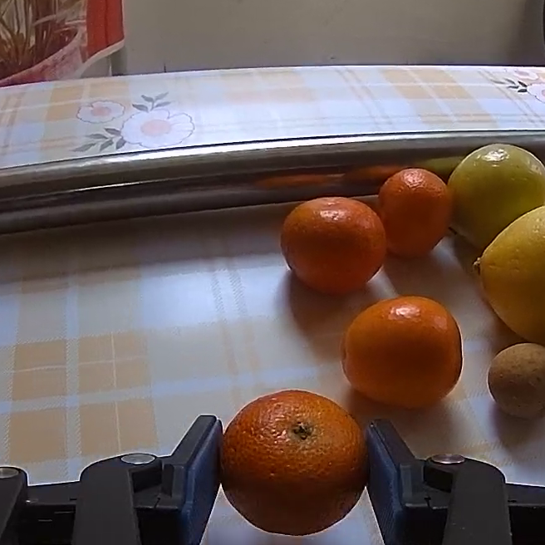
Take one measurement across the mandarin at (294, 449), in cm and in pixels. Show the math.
True size ≈ 3.3 cm
Opposite edges: (294, 390), (294, 535)
Apparent size = 535 - 390 = 145 px
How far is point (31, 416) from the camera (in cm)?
18.8
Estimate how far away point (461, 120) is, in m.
0.35
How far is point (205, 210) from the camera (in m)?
0.26
